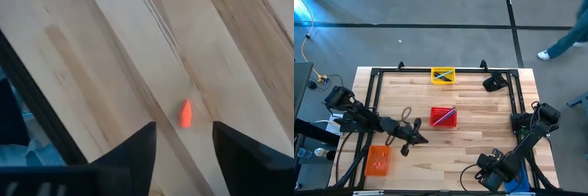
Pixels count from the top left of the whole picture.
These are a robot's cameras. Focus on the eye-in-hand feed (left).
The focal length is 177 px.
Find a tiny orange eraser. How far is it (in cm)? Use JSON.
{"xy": [185, 113], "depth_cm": 16.6}
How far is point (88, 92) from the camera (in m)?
0.17
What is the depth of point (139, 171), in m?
0.07
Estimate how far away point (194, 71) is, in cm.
16.1
